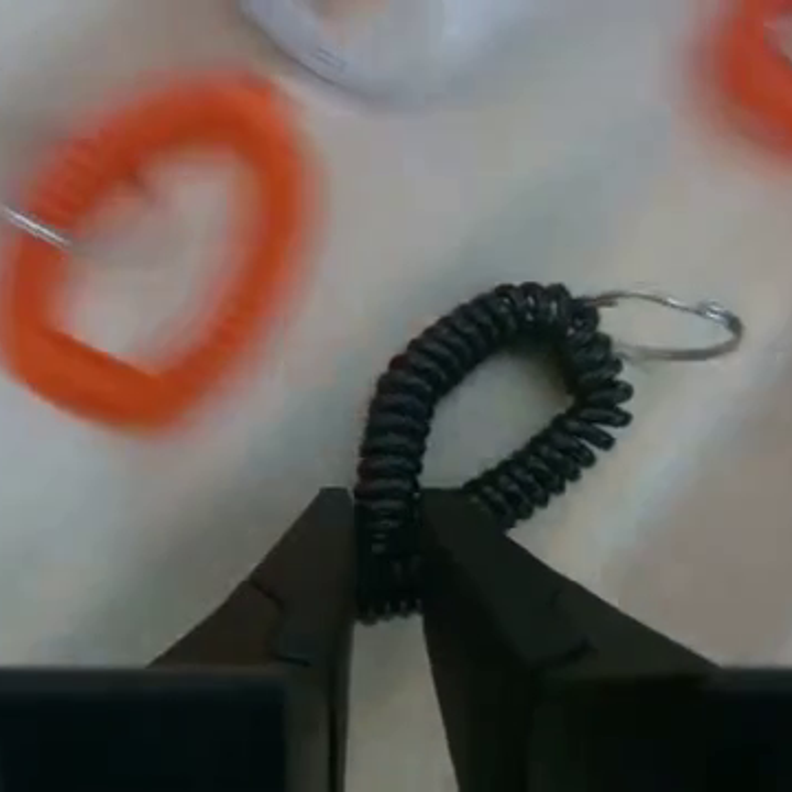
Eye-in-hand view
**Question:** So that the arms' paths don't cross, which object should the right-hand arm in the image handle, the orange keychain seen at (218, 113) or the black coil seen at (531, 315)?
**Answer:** the black coil

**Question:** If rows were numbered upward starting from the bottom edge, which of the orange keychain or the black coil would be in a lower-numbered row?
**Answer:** the black coil

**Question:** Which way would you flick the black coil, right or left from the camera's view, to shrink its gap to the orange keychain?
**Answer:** left

